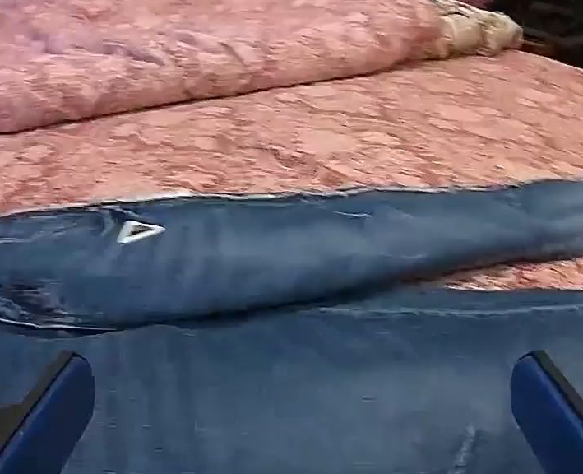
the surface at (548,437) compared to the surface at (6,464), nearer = surface at (6,464)
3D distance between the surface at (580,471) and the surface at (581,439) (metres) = 0.007
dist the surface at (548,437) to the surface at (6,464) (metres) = 0.107
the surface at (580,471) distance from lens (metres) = 0.077
